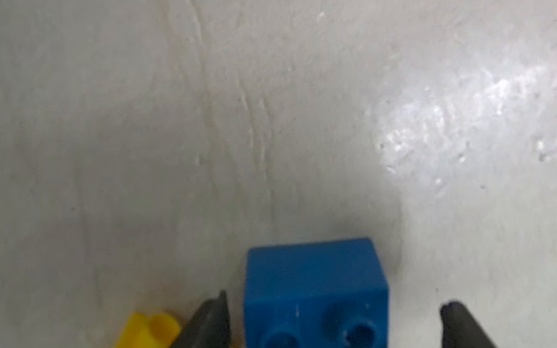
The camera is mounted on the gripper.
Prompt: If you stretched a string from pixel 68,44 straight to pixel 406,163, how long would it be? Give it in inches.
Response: around 3.2 inches

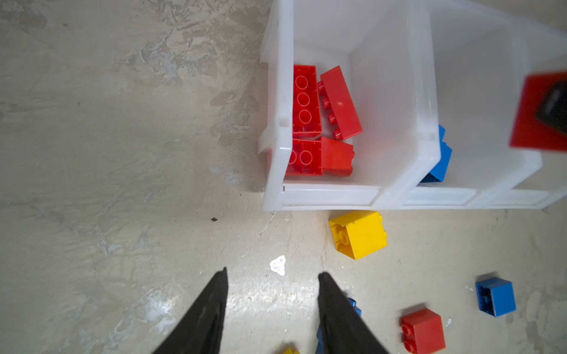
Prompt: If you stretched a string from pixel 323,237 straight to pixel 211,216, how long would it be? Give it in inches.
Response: around 4.6 inches

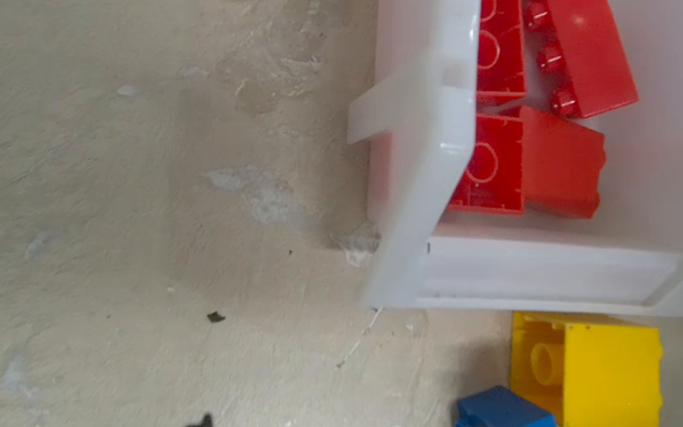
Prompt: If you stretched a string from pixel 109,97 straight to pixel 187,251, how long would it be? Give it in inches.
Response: around 2.1 inches

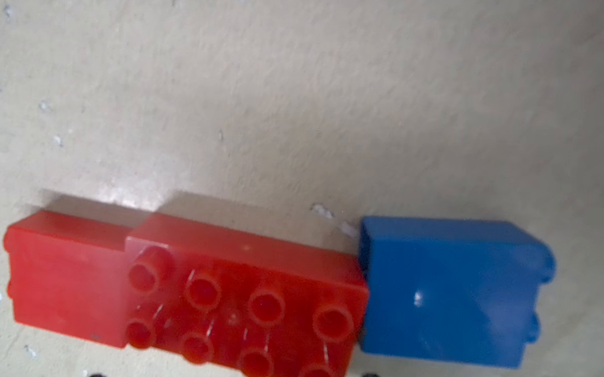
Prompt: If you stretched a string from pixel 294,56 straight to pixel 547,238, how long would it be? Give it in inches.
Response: around 3.2 inches

